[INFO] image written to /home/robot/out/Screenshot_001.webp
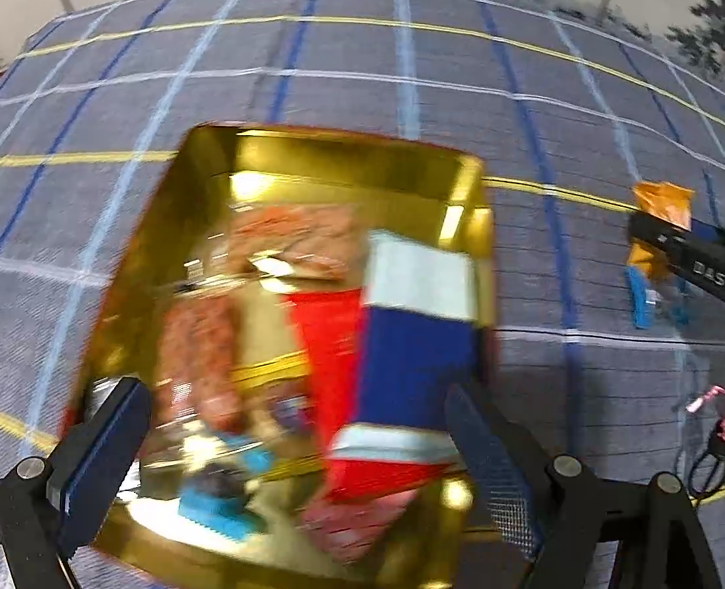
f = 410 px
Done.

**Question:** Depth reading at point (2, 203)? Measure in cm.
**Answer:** Approximately 24.3 cm.

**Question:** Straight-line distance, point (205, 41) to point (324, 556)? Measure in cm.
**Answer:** Approximately 44.8 cm.

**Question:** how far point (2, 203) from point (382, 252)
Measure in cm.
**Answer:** Approximately 32.3 cm.

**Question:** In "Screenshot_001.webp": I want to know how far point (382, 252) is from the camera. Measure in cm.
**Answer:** Approximately 21.0 cm.

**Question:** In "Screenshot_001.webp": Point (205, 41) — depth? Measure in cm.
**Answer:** Approximately 33.9 cm.

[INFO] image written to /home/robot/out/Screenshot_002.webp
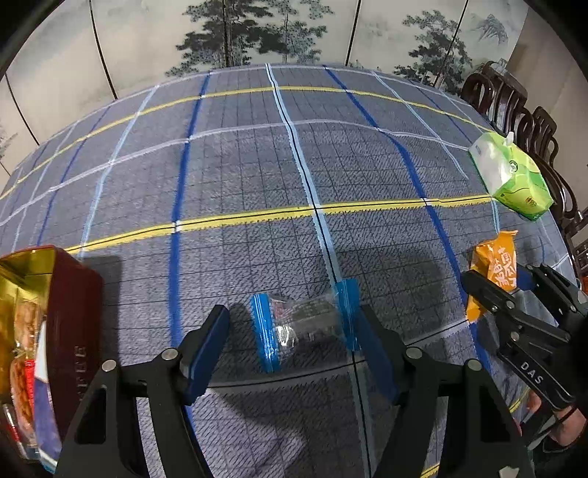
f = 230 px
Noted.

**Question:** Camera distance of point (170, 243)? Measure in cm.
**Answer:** Approximately 14.3 cm.

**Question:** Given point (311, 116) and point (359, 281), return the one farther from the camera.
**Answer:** Point (311, 116).

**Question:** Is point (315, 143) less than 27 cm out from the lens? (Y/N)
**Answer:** Y.

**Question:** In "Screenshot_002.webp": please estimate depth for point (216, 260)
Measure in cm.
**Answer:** Approximately 13.9 cm.

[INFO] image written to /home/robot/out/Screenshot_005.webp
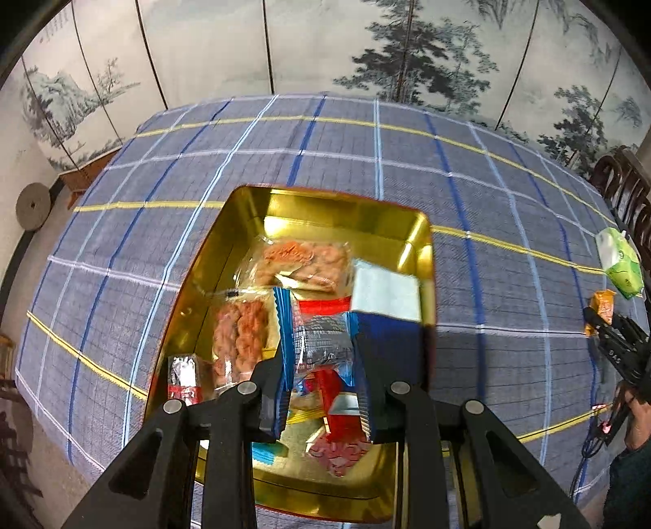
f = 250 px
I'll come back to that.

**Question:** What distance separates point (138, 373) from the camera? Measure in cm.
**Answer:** Approximately 17.1 cm.

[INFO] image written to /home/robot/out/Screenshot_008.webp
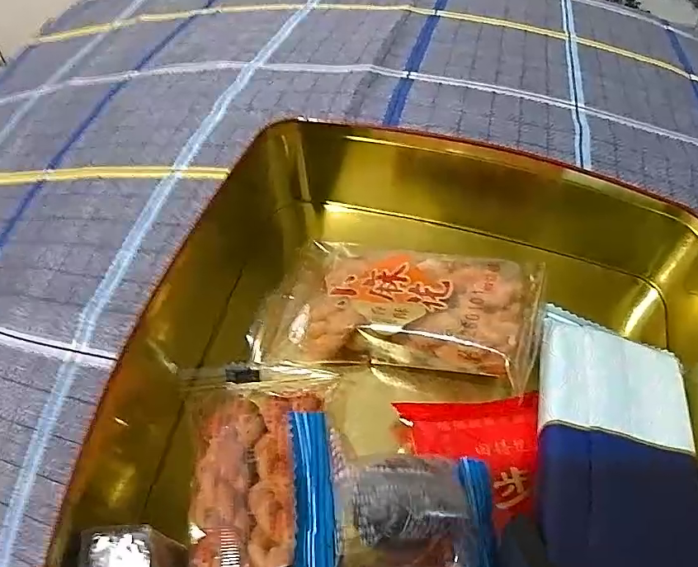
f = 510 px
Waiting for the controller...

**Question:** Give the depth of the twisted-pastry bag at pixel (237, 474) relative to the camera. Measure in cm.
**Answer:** Approximately 14.0 cm.

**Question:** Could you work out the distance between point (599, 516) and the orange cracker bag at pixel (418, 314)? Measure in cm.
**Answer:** Approximately 8.4 cm.

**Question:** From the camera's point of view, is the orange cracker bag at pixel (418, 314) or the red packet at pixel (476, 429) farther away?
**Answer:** The orange cracker bag.

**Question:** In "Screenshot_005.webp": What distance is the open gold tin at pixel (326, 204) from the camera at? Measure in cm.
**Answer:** Approximately 21.5 cm.

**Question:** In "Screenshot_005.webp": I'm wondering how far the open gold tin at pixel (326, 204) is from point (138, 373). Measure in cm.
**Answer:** Approximately 23.5 cm.

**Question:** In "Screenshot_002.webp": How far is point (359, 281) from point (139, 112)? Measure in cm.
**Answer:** Approximately 35.9 cm.

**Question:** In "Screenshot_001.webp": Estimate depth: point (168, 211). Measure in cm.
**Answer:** Approximately 20.7 cm.

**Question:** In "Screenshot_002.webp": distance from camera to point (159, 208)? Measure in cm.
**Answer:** Approximately 15.5 cm.

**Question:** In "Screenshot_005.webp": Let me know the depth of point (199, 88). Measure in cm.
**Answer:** Approximately 72.4 cm.

